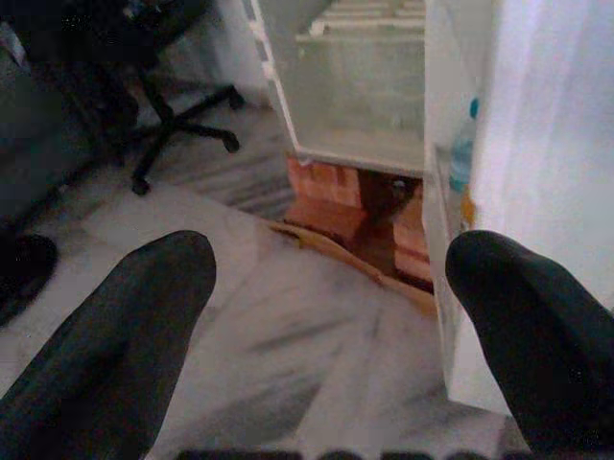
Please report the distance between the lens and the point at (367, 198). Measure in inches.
It's about 37.9 inches away.
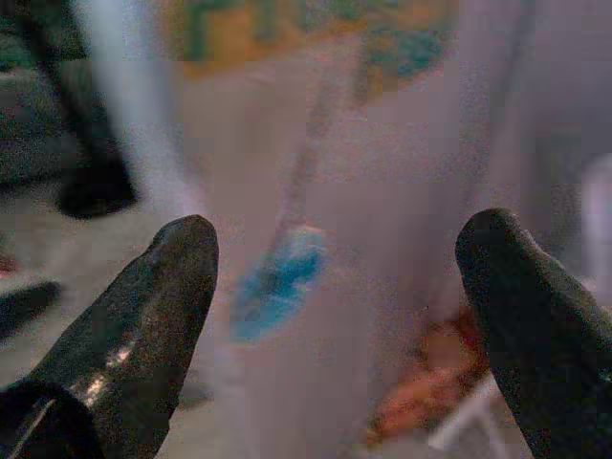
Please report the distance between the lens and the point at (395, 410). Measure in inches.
It's about 32.9 inches away.
